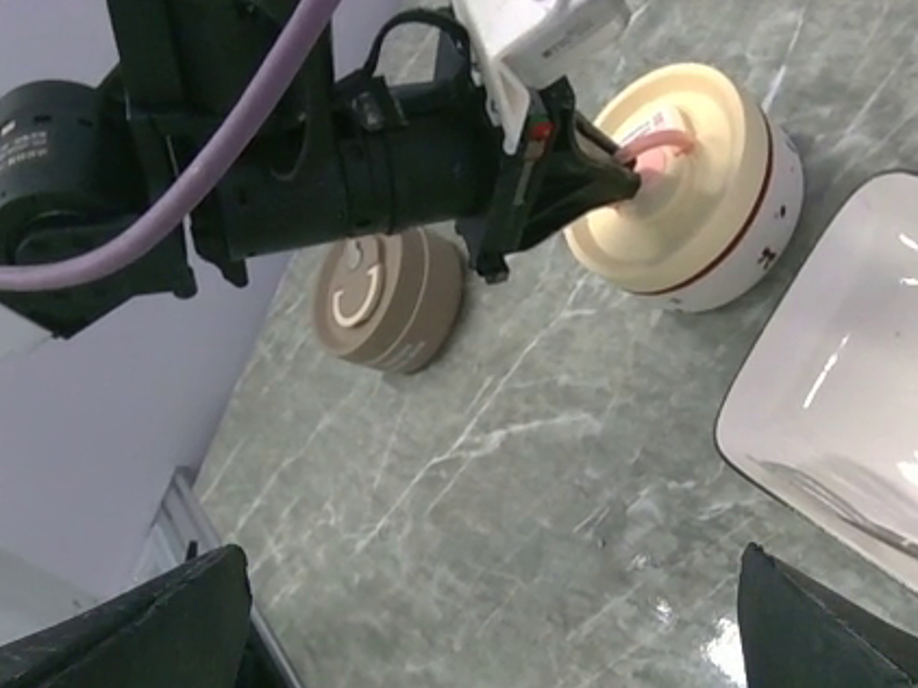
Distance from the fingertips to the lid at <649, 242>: 31.6 centimetres.
